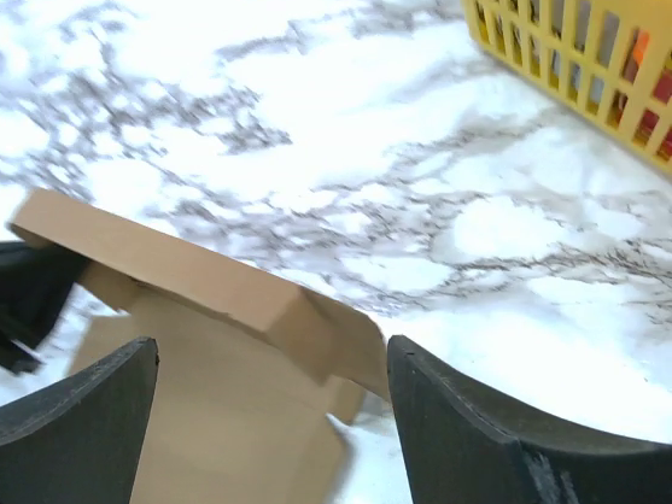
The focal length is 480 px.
Measured at the fingertips, my distance to the basket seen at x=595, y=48 is 22.6 centimeters.
Measured at the fingertips, my distance to the paper box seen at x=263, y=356 is 20.5 centimeters.
